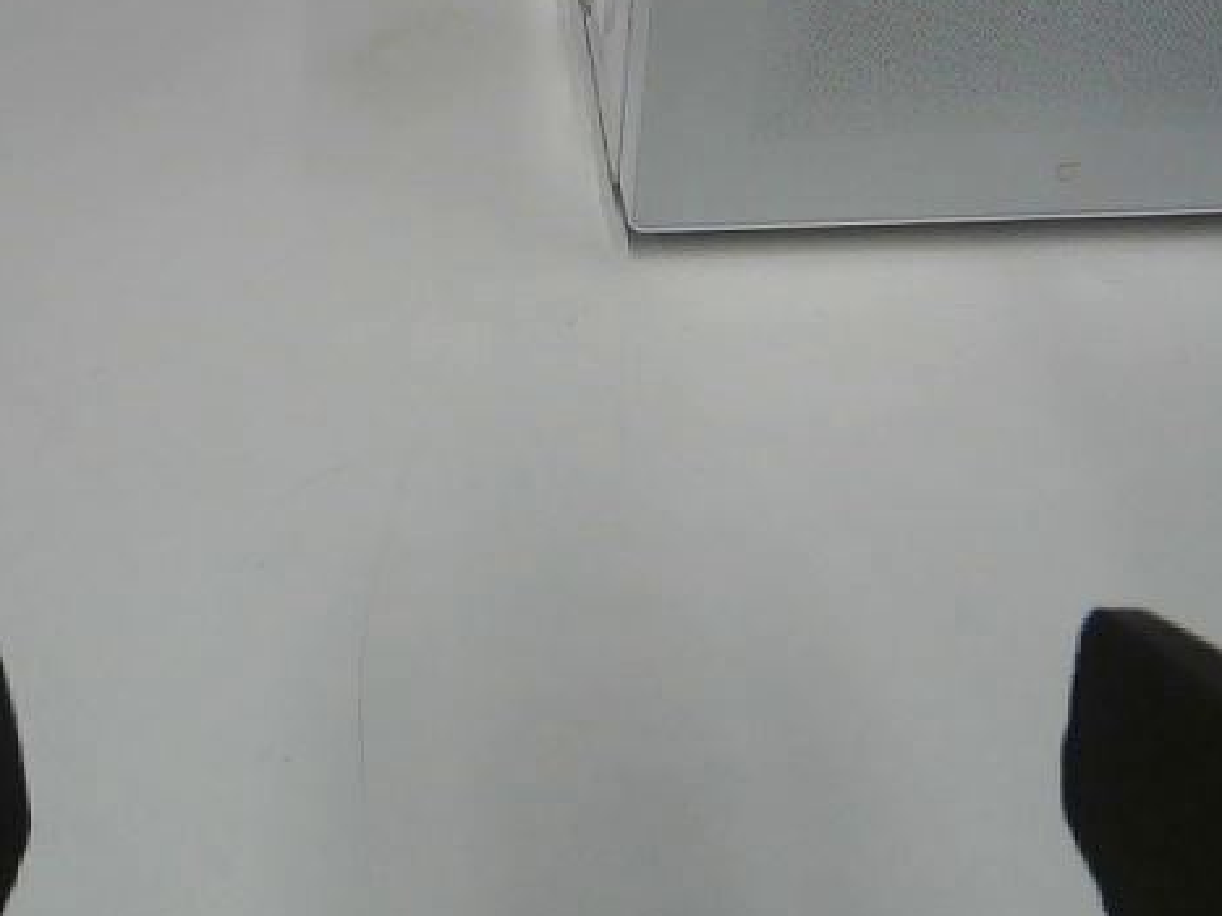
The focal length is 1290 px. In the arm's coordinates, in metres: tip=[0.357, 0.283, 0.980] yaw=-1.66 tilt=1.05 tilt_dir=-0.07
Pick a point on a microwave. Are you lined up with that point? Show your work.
Microwave: at (1008, 11)
Spot straight below the gripper: below the image
Error right in the image ≈ 0.174 m
Error up in the image ≈ 0.350 m
Image right, in the arm's axes = (cos(yaw), sin(yaw)) = (cos(-1.66), sin(-1.66)) = (-0.089, -0.996)
Image up, in the arm's axes = (-sin(yaw), cos(yaw)) = (0.996, -0.089)
Move = error right · image right + error up · image up = 0.174 · (-0.089, -0.996) + 0.350 · (0.996, -0.089) = (0.333, -0.204) m
New position = tip + move = (0.357, 0.283) + (0.333, -0.204) = (0.690, 0.079) m
Length of the move = √(0.333² + (-0.204)²) = 0.391 m
Lined up (within 0.02 m)? 0.391 ≥ 0.02, so no
